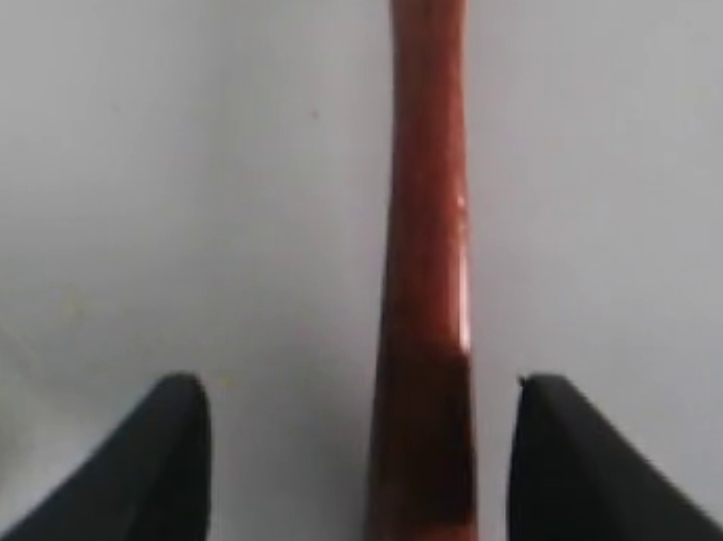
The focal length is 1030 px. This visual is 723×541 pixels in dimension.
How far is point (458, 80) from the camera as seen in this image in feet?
0.41

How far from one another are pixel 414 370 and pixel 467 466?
13 mm

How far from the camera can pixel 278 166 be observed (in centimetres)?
13.2

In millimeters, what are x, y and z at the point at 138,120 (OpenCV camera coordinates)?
(-28, -19, 131)

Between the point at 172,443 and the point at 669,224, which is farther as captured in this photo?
the point at 669,224

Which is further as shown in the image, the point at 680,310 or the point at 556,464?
the point at 680,310

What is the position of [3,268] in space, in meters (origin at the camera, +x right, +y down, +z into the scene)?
(-0.046, 0.000, 0.134)

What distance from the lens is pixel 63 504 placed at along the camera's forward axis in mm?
89

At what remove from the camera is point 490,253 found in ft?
0.44

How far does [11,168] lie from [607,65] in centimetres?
7.7

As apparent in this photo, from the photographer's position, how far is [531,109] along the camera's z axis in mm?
131

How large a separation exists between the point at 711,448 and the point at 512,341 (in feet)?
0.10

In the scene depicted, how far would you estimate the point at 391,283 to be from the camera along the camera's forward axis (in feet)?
0.42

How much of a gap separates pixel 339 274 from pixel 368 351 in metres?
0.01

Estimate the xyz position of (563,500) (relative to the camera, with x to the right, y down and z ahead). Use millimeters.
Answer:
(19, 21, 99)

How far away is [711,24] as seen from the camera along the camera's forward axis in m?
0.13

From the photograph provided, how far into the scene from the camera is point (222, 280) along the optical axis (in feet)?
0.44

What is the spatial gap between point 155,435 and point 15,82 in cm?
5.5

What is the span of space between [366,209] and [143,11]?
38 millimetres

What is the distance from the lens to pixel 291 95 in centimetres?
13.0
